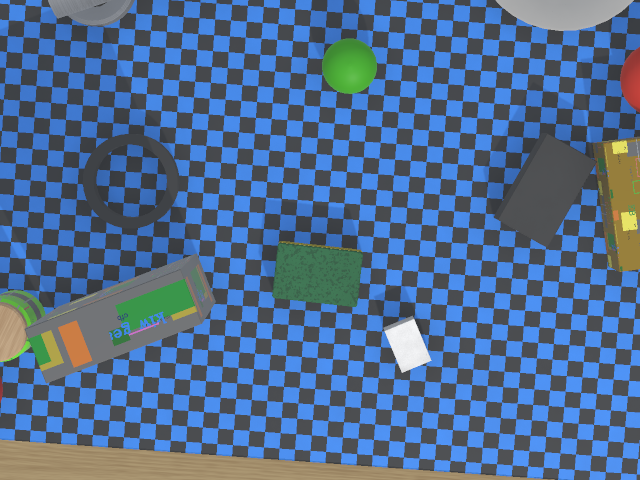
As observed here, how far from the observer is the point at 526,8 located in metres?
1.76

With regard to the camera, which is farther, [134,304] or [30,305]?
[30,305]

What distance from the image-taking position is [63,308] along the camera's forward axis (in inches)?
66.89

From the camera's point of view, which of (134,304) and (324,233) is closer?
(134,304)

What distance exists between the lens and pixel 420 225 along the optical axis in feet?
5.86

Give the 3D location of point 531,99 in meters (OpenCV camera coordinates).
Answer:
(0.221, -0.147, 1.779)

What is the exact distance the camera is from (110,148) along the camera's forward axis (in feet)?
5.77

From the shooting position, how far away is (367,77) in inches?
68.16

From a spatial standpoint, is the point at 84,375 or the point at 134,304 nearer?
the point at 134,304

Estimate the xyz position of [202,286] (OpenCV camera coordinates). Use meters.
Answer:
(-0.118, 0.047, 1.716)

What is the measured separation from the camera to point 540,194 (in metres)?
1.74

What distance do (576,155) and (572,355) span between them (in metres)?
0.22

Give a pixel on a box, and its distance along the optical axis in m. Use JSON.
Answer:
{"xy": [121, 318], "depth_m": 1.585}

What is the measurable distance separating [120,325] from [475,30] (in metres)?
0.49

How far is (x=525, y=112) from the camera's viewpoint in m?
1.78

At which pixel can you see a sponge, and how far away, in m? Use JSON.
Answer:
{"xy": [317, 273], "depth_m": 1.752}

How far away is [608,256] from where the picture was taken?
5.836 ft

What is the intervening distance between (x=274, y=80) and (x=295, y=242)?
17.1 centimetres

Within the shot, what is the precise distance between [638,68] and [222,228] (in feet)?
1.50
